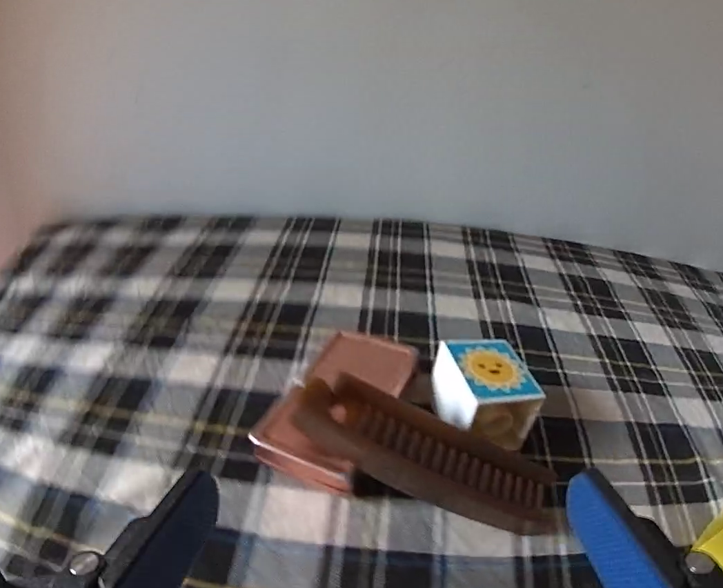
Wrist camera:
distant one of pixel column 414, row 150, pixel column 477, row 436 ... pixel column 414, row 150
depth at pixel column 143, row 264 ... 282 millimetres
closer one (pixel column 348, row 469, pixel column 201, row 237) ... pixel column 348, row 469
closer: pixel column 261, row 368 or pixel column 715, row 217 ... pixel column 261, row 368
